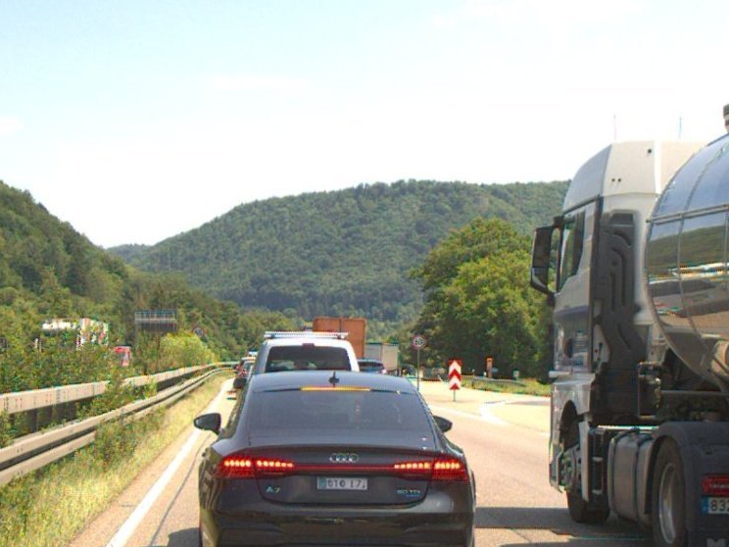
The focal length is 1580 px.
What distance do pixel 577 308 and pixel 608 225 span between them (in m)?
1.27

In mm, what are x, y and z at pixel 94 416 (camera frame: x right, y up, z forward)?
(-3832, -1932, 22259)

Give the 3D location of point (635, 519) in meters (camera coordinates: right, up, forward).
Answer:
(2.30, -1.99, 13.53)

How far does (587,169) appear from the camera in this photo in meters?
16.1

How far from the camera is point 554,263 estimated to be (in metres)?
16.5

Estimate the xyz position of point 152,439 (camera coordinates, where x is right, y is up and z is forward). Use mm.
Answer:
(-3525, -2632, 26096)

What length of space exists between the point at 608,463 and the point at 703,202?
117 inches

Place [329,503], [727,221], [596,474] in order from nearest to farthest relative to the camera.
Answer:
[329,503] < [727,221] < [596,474]

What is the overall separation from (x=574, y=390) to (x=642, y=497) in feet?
8.74

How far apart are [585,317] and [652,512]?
2.94 metres

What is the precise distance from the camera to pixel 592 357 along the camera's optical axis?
15.2 metres

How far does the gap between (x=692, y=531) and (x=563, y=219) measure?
17.4 feet

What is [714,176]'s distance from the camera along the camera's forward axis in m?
12.2

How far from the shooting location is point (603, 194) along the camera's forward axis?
1525 centimetres

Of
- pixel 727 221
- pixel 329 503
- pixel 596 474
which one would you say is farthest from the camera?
pixel 596 474

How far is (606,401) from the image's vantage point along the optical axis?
14835 millimetres

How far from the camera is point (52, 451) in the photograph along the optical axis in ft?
53.8

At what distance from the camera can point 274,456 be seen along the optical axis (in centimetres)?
965

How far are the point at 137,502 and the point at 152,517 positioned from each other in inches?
66.3

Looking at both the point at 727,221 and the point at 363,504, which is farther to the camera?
the point at 727,221

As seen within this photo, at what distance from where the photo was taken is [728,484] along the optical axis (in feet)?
36.5
